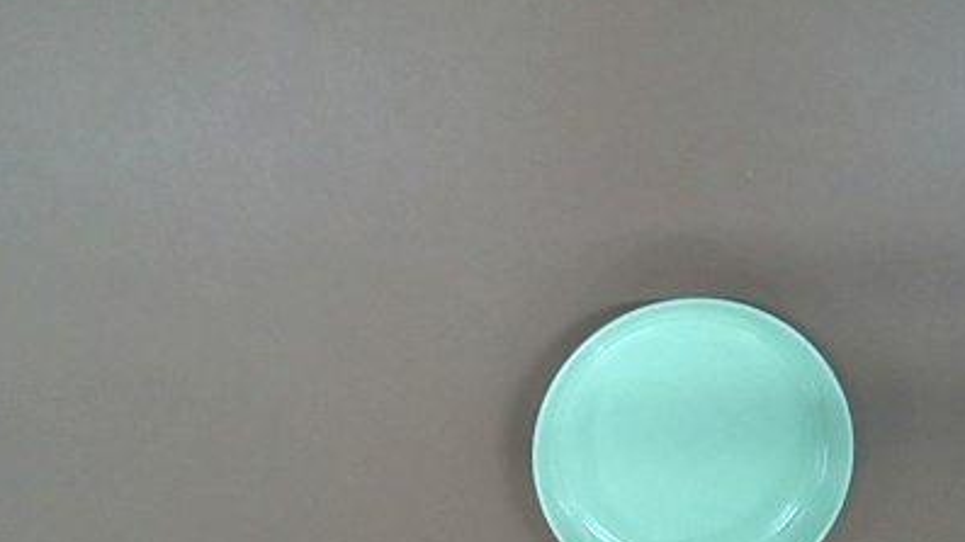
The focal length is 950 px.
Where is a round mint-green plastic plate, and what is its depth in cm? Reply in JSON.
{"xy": [693, 433], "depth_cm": 60.7}
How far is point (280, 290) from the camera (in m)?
0.595
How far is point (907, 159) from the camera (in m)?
0.586
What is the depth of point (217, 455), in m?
0.612
